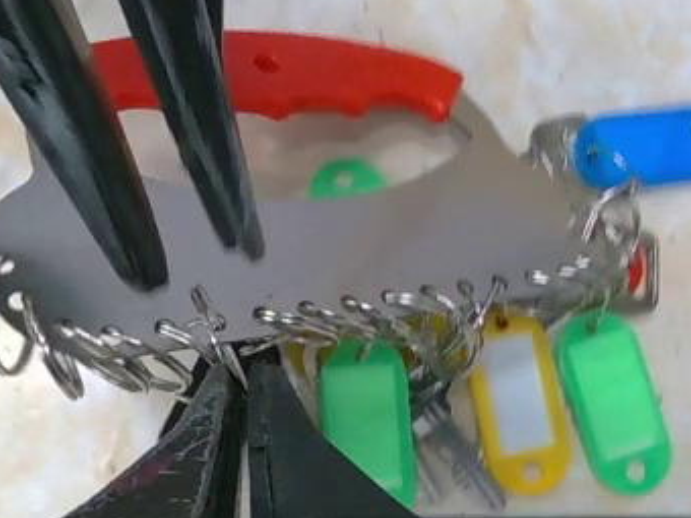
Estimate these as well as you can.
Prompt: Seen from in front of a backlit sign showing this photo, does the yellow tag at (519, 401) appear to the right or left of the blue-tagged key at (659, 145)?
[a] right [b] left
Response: [b]

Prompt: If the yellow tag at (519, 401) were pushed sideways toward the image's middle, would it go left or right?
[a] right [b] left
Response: [b]

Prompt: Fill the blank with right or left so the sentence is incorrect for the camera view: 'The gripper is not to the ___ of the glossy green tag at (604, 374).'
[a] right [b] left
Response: [b]

